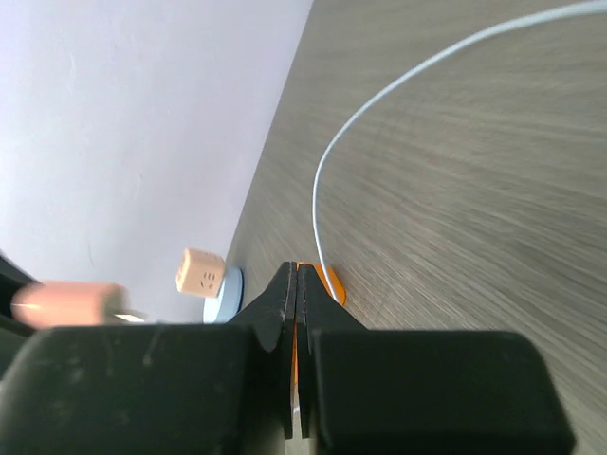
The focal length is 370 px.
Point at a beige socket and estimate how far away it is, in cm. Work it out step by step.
Pixel: (201, 272)
Opposite edges: (179, 268), (222, 279)
Apparent size = √((222 - 179)² + (279 - 268)²) = 44 px
Real size ≈ 6.3 cm
Depth = focal length · real size / apparent size = 370 · 6.3 / 44 = 53.0 cm
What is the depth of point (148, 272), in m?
0.694
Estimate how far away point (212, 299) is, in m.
0.563
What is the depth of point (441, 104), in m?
0.267
